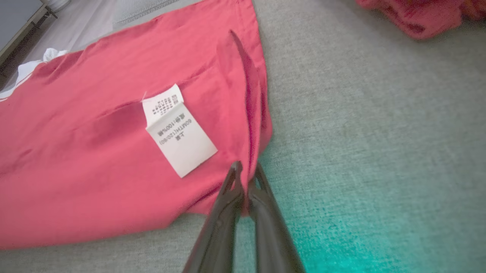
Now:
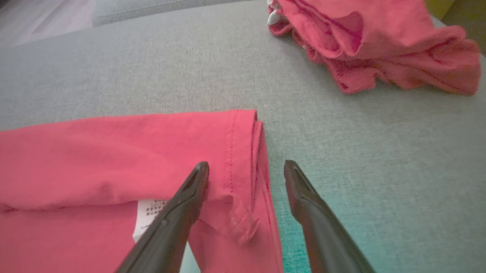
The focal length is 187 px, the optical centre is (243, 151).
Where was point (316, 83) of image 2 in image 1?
[374, 34]
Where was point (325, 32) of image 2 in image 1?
out of view
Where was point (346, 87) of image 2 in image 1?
[421, 29]
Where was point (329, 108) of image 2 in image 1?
[400, 62]
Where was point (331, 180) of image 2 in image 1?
[422, 155]
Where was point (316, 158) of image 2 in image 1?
[393, 128]
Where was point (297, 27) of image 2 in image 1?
out of view
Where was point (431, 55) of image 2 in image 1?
out of view
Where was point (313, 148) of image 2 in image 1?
[387, 115]
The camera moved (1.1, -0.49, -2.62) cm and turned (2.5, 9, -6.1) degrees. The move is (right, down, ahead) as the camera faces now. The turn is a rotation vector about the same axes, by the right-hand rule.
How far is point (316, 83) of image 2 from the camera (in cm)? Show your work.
Match in image 1: (374, 34)
Lens distortion: too large to triangulate
Depth ≈ 16.6 cm
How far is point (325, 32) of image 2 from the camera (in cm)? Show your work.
Match in image 1: out of view, so can't triangulate
Depth ≈ 14.4 cm
